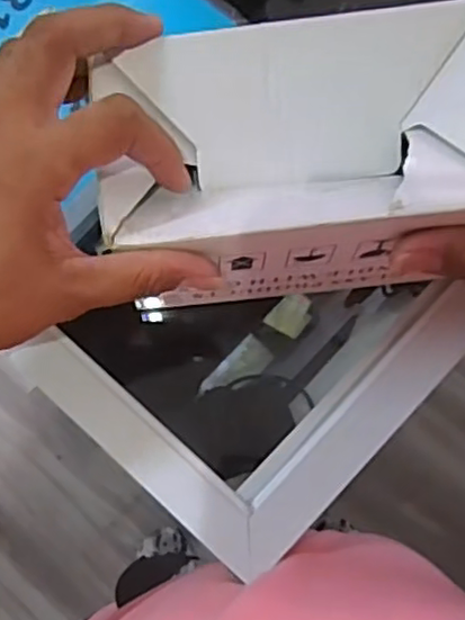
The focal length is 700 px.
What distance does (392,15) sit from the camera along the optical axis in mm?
314

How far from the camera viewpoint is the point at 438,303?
38.2 cm

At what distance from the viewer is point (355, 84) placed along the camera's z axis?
321 mm

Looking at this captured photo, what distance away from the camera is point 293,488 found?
359 mm

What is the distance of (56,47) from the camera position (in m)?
0.28

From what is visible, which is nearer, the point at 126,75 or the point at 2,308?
the point at 2,308

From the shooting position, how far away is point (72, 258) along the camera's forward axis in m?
0.28

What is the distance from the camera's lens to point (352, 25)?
1.033 feet

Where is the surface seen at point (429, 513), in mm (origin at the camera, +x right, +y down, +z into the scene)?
(412, 427, 1466)

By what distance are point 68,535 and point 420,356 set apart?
125.6 centimetres

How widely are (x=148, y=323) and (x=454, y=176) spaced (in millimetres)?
245

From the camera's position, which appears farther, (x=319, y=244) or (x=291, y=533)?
(x=291, y=533)

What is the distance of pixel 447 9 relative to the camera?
0.31 meters

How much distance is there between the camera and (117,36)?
293 millimetres

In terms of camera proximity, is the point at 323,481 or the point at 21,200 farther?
the point at 323,481

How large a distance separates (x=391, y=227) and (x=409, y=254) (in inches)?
0.54

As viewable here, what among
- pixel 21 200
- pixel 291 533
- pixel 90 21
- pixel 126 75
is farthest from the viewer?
pixel 291 533

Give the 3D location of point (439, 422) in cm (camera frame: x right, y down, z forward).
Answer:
(42.9, 23.6, 147.5)

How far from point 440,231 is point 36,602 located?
1261 mm

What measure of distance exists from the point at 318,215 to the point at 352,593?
0.560 feet

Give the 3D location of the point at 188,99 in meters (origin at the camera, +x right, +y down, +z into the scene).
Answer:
(-0.020, -0.093, 0.320)

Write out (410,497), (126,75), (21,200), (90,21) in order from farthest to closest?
(410,497) > (126,75) > (90,21) > (21,200)
